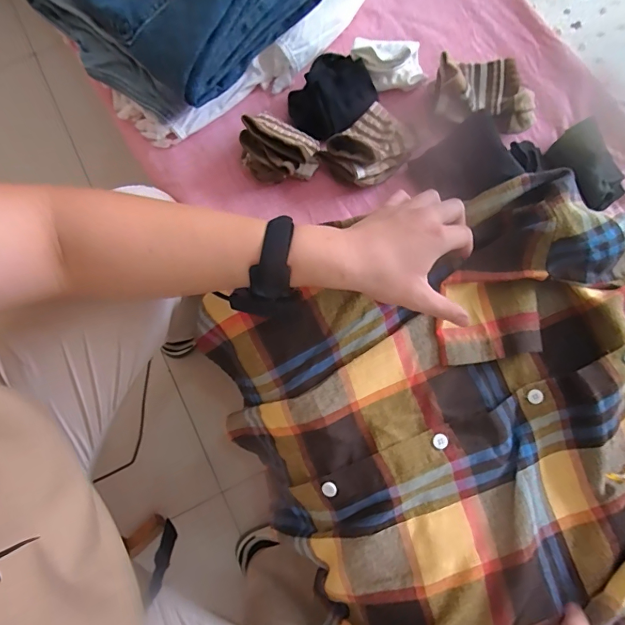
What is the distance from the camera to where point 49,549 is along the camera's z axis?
12.39 inches

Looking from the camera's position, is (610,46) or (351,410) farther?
(610,46)

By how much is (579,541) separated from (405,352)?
253 mm

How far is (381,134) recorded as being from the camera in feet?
1.646

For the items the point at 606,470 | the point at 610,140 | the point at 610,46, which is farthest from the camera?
the point at 610,46

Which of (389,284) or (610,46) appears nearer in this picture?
(389,284)

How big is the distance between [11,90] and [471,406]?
132.3cm

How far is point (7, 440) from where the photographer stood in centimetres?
29.0

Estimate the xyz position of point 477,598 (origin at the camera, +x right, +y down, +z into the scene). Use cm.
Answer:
(15.7, 27.3, 38.6)

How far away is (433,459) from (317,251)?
252 millimetres

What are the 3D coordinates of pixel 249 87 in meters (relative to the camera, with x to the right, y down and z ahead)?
(-0.080, -0.287, 0.515)

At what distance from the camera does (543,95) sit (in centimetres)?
53.7

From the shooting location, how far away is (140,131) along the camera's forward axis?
51.0cm

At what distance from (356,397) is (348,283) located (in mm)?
136

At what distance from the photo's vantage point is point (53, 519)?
0.327 metres

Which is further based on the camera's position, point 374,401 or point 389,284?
point 374,401

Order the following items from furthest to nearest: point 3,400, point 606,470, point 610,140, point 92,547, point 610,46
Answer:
point 610,46
point 610,140
point 606,470
point 92,547
point 3,400

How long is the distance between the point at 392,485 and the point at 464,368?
14.8cm

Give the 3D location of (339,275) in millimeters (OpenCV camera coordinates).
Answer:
(23, -33, 357)

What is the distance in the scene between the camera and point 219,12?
410mm

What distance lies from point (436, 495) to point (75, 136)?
1.298 metres

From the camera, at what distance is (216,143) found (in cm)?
49.7

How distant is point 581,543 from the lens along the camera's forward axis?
40.7cm
